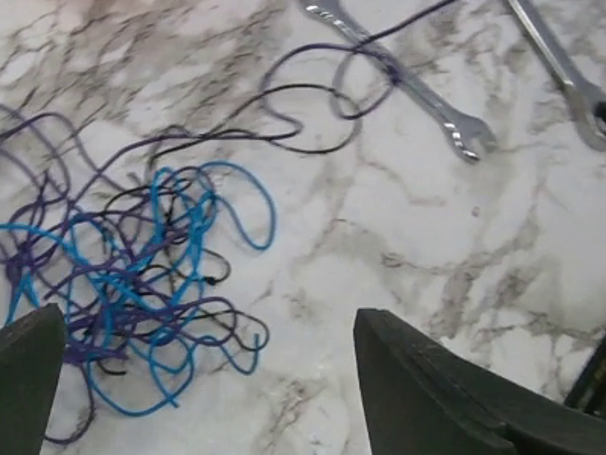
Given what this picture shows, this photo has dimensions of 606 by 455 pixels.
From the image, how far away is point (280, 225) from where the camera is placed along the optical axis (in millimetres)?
303

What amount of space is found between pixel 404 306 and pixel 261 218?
0.089m

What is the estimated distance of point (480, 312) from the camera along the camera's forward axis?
1.107 feet

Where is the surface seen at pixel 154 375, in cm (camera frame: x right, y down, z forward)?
(-6.5, 6.4, 25.2)

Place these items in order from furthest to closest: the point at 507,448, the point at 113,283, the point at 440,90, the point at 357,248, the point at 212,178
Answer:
the point at 440,90, the point at 357,248, the point at 212,178, the point at 113,283, the point at 507,448

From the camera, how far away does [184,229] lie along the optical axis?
0.279m

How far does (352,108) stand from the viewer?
34.8 cm

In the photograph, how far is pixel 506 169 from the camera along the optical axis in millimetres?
382

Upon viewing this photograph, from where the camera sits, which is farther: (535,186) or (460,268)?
(535,186)

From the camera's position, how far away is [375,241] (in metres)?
0.324

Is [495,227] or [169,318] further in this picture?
[495,227]

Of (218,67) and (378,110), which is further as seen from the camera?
(378,110)

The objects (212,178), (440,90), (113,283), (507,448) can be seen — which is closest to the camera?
(507,448)

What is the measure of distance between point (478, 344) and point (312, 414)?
0.107 metres

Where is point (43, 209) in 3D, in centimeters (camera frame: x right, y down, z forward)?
(-11.6, -0.8, 25.5)

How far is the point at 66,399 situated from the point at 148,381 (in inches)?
1.38

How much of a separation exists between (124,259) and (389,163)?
0.527ft

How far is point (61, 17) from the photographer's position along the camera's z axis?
291 millimetres

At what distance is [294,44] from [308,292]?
145 millimetres

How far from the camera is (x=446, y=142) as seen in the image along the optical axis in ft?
1.210

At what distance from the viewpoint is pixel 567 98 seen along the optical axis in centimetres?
42.7

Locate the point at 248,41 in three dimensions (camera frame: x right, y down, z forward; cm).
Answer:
(-3.0, -10.3, 33.3)

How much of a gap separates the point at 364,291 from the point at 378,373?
180 millimetres
